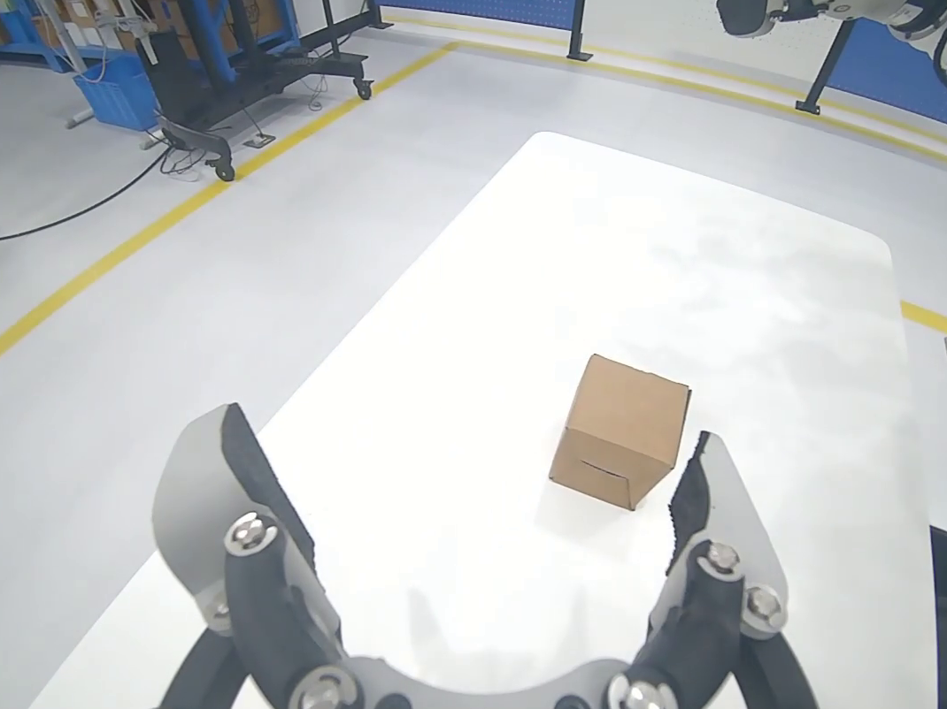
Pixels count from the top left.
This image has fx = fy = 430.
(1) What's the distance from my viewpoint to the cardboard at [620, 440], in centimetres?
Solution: 30.3 centimetres
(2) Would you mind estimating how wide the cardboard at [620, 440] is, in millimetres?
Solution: 82 millimetres
